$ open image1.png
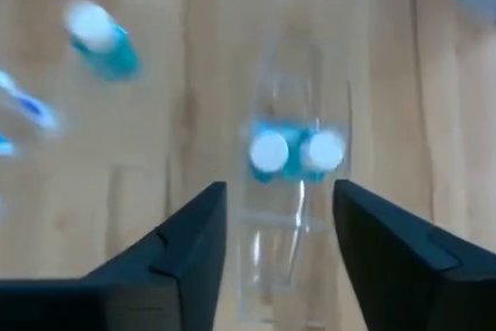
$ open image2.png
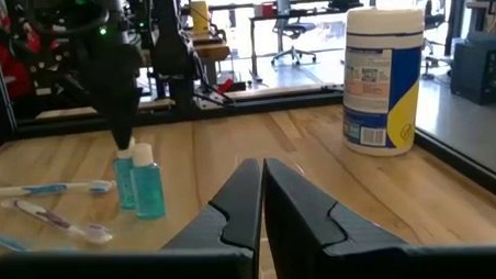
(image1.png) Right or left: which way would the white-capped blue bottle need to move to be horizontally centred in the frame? right
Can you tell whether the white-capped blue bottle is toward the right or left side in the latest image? left
